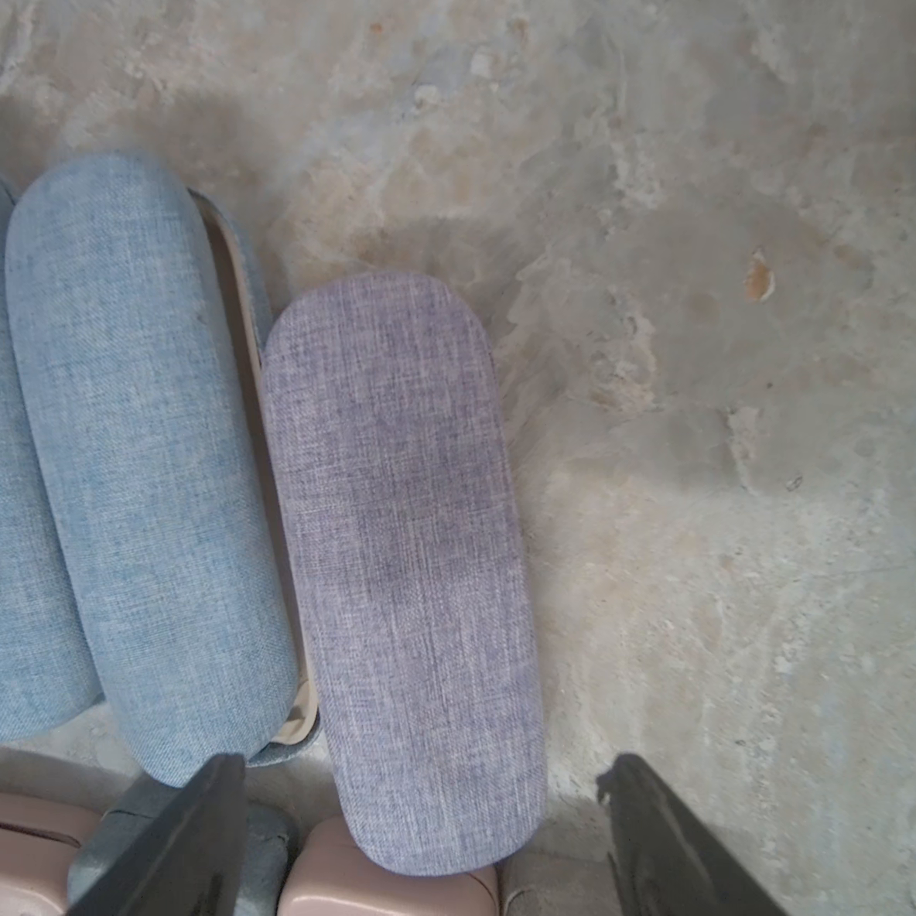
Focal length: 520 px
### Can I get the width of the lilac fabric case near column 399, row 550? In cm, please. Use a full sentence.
The breadth of the lilac fabric case near column 399, row 550 is about 6.0 centimetres.

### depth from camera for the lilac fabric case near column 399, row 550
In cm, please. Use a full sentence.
The lilac fabric case near column 399, row 550 has a depth from the camera of 13.1 centimetres.

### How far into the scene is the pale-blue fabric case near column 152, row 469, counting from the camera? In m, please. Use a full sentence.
The depth of the pale-blue fabric case near column 152, row 469 is 0.133 metres.

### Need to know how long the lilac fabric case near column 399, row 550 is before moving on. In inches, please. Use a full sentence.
The real-world length of the lilac fabric case near column 399, row 550 comes to approximately 6.1 inches.

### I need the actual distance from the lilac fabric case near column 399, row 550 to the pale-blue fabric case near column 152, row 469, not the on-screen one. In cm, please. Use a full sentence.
The actual distance between the lilac fabric case near column 399, row 550 and the pale-blue fabric case near column 152, row 469 is close to 6.6 centimetres.

